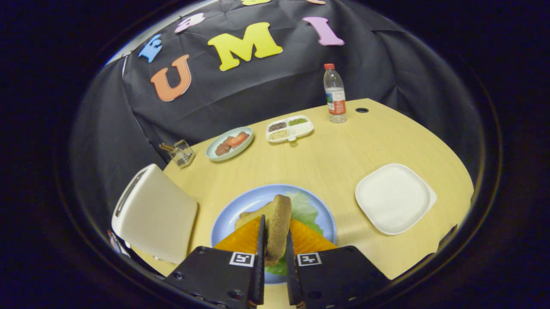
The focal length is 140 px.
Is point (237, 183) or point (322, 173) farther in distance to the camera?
point (237, 183)

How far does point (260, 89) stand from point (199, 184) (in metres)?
0.595

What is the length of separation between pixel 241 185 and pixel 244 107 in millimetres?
548

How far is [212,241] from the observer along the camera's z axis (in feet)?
0.517

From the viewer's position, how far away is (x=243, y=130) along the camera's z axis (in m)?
0.567

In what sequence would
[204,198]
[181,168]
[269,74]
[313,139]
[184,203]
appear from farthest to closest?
[269,74] → [181,168] → [313,139] → [204,198] → [184,203]

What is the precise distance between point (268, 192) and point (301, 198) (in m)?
0.064

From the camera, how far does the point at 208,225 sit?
228mm

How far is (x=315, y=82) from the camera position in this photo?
63.8 cm

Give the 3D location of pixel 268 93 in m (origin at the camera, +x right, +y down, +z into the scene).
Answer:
(-0.057, -0.391, 0.662)

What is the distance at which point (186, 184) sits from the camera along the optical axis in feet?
1.281

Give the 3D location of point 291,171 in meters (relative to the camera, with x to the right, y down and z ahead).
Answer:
(0.030, 0.036, 0.318)

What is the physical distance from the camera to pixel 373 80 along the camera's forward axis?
1.893ft

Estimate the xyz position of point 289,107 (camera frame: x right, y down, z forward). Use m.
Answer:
(0.060, -0.320, 0.720)

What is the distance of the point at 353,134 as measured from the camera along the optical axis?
0.366m

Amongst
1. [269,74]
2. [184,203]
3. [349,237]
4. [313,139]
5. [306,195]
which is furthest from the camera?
[269,74]

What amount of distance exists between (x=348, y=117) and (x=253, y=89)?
498 millimetres

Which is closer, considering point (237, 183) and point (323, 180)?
point (323, 180)

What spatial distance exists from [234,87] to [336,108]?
1.765ft

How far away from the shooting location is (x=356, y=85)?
630 millimetres

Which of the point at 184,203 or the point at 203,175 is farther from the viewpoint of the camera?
the point at 203,175

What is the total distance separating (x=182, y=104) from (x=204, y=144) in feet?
1.108

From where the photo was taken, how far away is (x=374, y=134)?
33.4 cm
